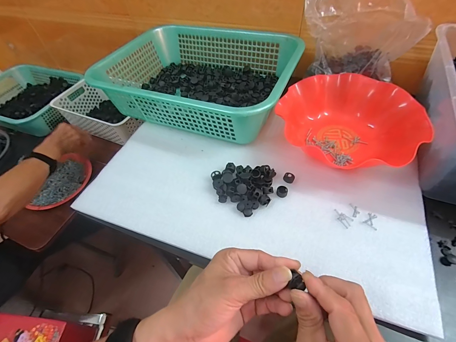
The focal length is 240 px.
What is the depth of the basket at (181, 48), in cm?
51.7
